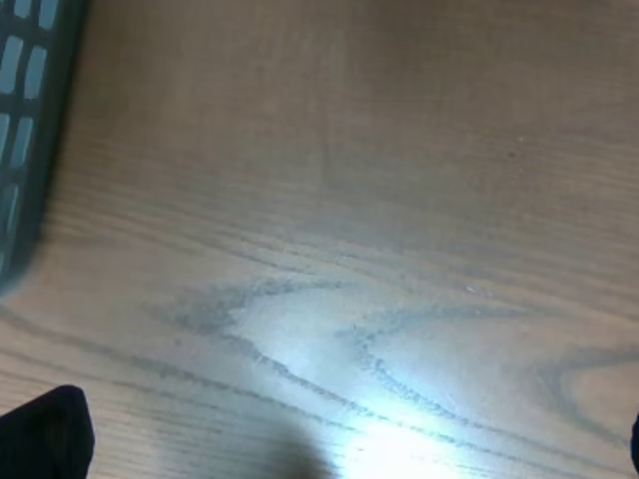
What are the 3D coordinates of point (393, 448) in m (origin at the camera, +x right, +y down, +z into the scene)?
(0.045, 0.126, 0.347)

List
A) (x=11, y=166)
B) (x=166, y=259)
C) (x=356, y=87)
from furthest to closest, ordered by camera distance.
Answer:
(x=166, y=259), (x=356, y=87), (x=11, y=166)

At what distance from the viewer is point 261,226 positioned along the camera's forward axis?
34.4 centimetres

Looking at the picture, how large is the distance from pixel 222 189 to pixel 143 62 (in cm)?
8.9

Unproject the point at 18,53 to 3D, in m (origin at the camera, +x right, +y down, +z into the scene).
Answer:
(-0.143, -0.089, 0.278)

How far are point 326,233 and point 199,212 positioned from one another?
0.253 feet

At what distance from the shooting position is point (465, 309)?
1.092ft

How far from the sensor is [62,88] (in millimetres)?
335

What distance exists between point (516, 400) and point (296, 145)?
0.653 feet

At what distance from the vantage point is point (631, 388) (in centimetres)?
32.5

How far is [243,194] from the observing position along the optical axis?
13.50 inches

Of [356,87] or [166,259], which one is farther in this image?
[166,259]

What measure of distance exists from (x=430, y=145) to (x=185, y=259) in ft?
0.528

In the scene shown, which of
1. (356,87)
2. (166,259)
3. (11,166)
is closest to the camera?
(11,166)

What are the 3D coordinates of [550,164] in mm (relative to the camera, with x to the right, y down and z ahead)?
(133, -43, 319)

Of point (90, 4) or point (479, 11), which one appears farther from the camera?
point (90, 4)

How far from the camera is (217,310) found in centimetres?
35.2

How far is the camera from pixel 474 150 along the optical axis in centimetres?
32.3

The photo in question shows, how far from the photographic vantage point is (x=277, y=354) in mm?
350

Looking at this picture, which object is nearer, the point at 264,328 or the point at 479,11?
the point at 479,11

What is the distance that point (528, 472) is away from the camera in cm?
33.8

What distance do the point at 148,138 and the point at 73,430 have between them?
0.271 meters

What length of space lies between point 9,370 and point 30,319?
3.6cm
